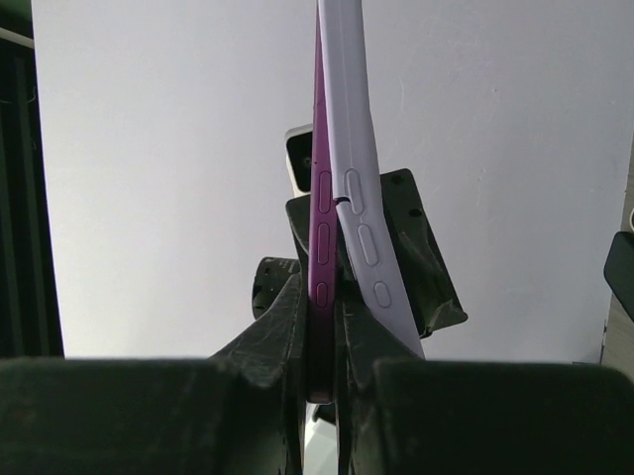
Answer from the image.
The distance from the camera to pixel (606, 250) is 63.7 cm.
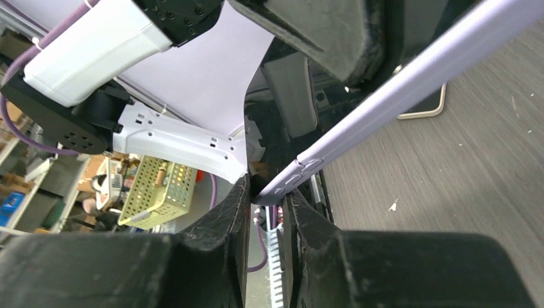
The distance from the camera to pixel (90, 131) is 33.5 cm.
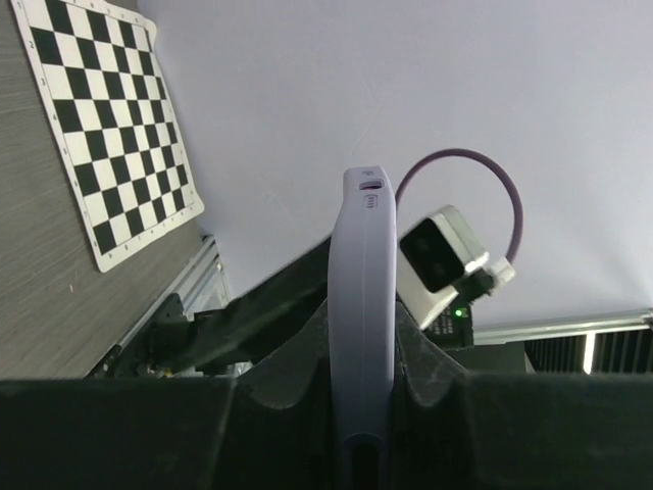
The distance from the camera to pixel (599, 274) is 88.6 cm.
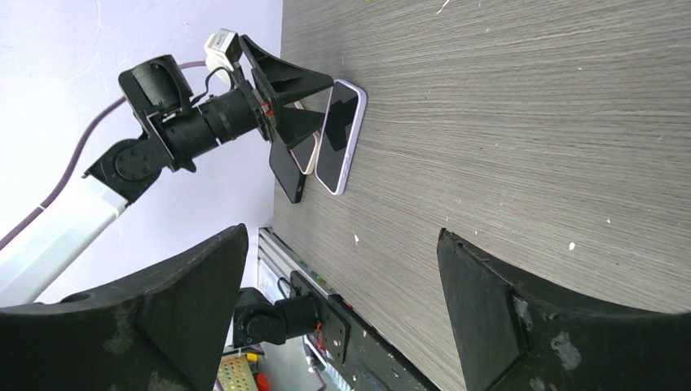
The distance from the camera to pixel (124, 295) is 7.6 cm.
